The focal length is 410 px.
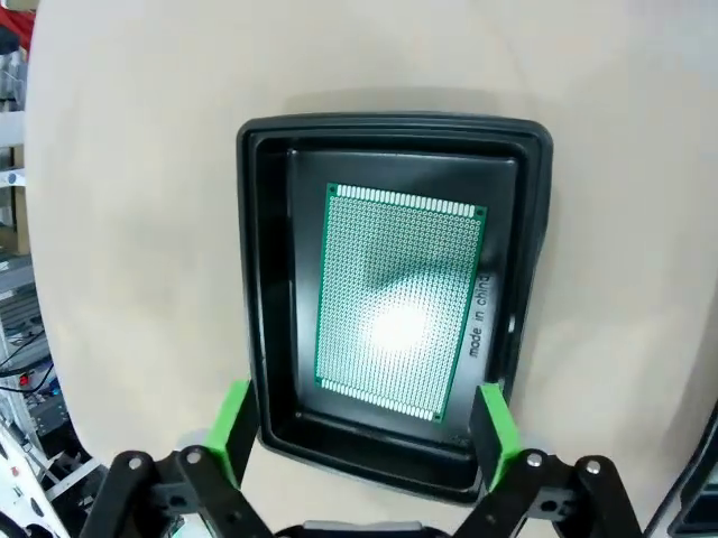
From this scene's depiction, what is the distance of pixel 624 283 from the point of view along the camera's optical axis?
16.1 cm

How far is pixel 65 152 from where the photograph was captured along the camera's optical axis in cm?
28.0

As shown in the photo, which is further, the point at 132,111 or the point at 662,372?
the point at 132,111

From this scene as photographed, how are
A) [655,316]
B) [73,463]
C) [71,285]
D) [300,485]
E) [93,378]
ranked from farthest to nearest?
[73,463]
[93,378]
[71,285]
[300,485]
[655,316]

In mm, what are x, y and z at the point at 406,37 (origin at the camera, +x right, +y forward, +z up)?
(22, 167, 116)

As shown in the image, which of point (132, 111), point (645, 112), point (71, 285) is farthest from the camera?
point (71, 285)

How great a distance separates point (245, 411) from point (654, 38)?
0.231 metres

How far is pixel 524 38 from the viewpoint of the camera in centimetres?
14.8

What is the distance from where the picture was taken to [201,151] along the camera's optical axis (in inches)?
8.87

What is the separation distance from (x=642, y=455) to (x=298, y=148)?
25.9cm

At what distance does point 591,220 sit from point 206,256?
0.219 m

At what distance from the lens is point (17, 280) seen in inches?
40.67

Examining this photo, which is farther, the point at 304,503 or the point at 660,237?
the point at 304,503

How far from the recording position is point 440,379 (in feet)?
0.682

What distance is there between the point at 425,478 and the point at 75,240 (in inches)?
13.45

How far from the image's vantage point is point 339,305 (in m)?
0.218

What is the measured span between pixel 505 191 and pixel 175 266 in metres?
0.212

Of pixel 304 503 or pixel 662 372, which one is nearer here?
pixel 662 372

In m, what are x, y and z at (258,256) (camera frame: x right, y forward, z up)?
(-0.050, 0.196, 0.012)

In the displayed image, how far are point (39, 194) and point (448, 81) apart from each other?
0.396 meters

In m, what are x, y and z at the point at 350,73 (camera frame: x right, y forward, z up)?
(-0.004, 0.182, 0.102)

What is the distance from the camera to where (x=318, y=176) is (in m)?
0.201

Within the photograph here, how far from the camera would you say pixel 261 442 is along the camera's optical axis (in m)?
0.228
